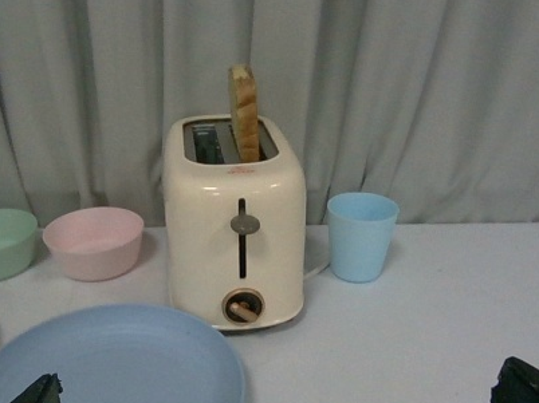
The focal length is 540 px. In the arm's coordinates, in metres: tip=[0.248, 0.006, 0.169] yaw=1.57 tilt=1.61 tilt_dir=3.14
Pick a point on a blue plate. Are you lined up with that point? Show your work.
Blue plate: at (106, 399)
Spot straight below the gripper: below the picture
Gap right in the picture ≈ -0.105 m
Gap up in the picture ≈ 0.266 m
Picture right, in the arm's axes = (cos(yaw), sin(yaw)) = (cos(1.57), sin(1.57)) = (0.001, 1.000)
Picture up, in the arm's axes = (-sin(yaw), cos(yaw)) = (-1.000, 0.001)
Move = gap right * picture right + gap up * picture up = -0.105 * (0.001, 1.000) + 0.266 * (-1.000, 0.001) = (-0.266, -0.105) m
New position = tip + move = (0.248, 0.006) + (-0.266, -0.105) = (-0.018, -0.099) m
Distance to move = sqrt((-0.266)^2 + (-0.105)^2) = 0.286 m
Lined up (within 0.02 m)? 0.286 >= 0.02, so no
